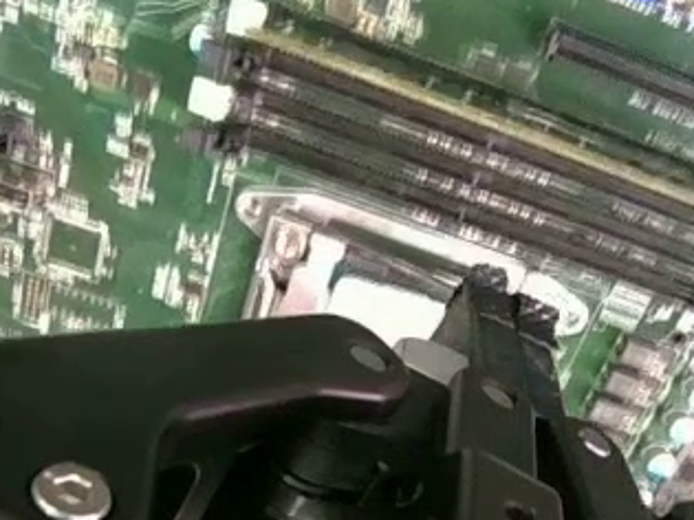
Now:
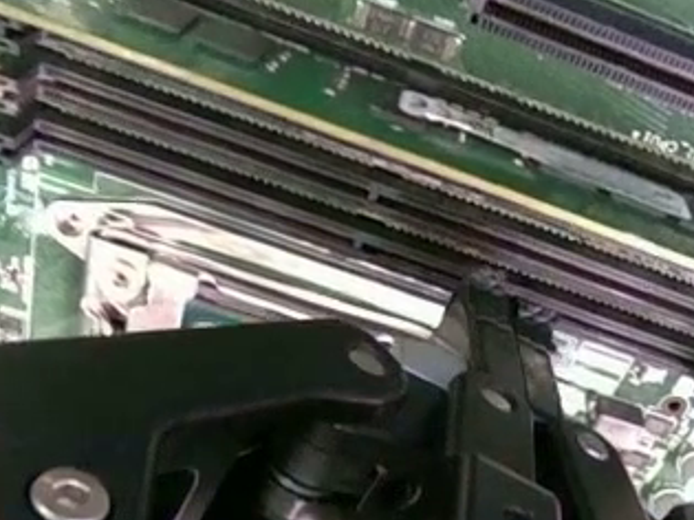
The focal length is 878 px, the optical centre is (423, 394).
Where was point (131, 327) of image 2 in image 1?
[290, 284]
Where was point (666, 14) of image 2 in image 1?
[668, 59]
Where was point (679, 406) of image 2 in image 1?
[681, 338]
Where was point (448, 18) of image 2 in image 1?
[528, 62]
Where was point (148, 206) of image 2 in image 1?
[310, 194]
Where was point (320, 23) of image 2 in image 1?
[443, 66]
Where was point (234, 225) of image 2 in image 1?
[371, 207]
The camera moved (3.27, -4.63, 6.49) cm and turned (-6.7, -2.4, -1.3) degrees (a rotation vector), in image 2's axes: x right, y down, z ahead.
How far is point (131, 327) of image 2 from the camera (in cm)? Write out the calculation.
Match in image 1: (290, 284)
Lens distortion: small
Corrected for the turn = (290, 284) rotated by (6.7, 2.4, 1.3) degrees = (329, 176)
Disparity in x = 329 - 131 = 198 px
Pixels from centre = 329 - 423 = -94 px
Depth = (focal length * move right - pixels from centre * move ahead) / disparity = (878 * 3.27 - (-94) * 6.49) / 198 = (2871.06 - (-610.06)) / 198 = 3481.12 / 198 = 17.6 cm
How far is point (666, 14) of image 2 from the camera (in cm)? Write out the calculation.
Match in image 1: (668, 59)
Lens distortion: small
Corrected for the turn = (668, 59) rotated by (6.7, 2.4, 1.3) degrees = (732, -64)
Disparity in y = -64 - 14 = -78 px
Pixels from centre = -64 - 394 = -458 px
Depth = (focal length * move down - pixels from centre * move ahead) / disparity = (878 * (-4.63) - (-458) * 6.49) / (-78) = (-4065.14 - (-2972.42)) / (-78) = -1092.72 / (-78) = 14.0 cm
